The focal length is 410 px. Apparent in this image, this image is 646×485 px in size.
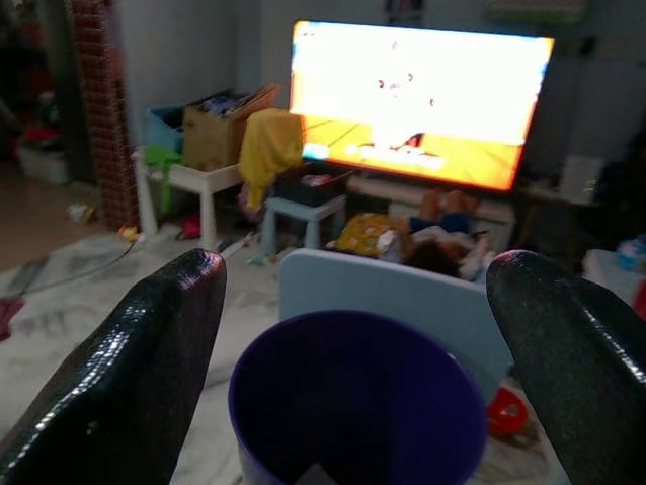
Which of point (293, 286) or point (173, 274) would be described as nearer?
point (173, 274)

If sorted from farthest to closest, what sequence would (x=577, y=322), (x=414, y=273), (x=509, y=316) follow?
(x=414, y=273) > (x=509, y=316) > (x=577, y=322)

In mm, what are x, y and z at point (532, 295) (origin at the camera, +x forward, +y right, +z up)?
(82, 42, -10)

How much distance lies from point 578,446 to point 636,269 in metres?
1.198

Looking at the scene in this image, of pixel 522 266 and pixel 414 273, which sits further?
pixel 414 273

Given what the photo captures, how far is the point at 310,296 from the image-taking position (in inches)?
25.38

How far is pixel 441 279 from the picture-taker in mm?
578

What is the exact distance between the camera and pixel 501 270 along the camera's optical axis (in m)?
0.097

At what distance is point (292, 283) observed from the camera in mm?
649

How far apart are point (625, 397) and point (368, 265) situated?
543 mm

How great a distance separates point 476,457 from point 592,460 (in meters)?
0.384

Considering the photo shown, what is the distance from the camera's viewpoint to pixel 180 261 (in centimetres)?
9.0

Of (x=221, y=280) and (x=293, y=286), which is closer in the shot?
(x=221, y=280)

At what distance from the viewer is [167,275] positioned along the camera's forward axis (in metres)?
0.080

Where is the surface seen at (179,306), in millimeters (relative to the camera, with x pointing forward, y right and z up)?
(73, -25, -11)

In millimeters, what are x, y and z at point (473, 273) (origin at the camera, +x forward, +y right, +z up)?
(1308, 477, -100)

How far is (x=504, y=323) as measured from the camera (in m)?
0.096

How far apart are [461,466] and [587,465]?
0.421 meters

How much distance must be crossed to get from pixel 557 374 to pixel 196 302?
6.9 cm

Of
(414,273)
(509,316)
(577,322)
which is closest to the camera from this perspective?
(577,322)

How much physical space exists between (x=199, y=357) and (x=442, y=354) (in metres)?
0.471

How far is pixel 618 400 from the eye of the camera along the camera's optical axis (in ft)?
0.204

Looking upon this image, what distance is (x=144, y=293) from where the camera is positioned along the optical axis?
0.074m
